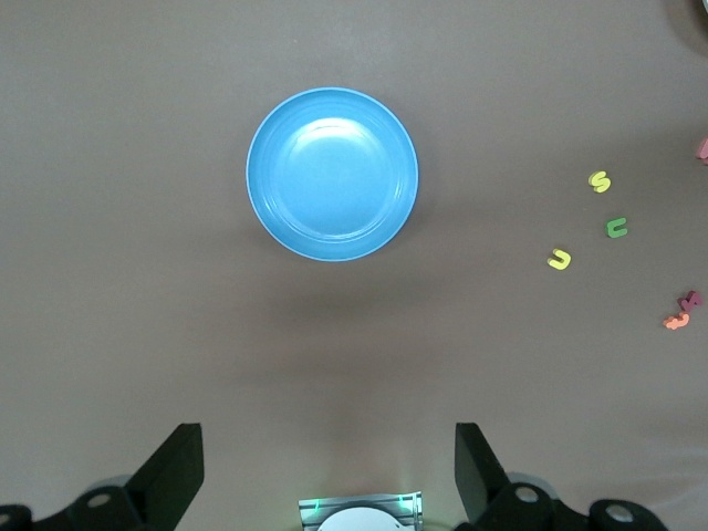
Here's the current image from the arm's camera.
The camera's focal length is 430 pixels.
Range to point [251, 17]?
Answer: about 0.460 meters
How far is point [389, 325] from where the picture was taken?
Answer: about 0.579 meters
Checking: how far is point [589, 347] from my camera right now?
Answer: about 0.598 meters
